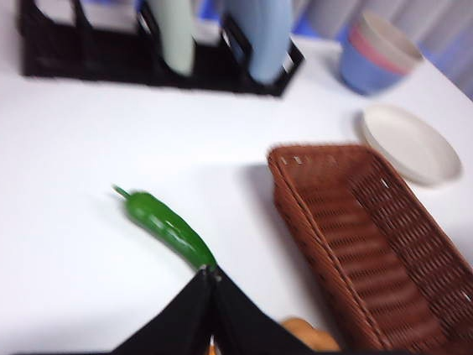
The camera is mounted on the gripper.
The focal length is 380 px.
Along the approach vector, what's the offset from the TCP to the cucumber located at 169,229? 0.22m
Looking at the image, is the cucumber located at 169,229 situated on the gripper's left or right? left
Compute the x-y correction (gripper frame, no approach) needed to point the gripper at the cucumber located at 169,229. 0.04m to the left and 0.08m down
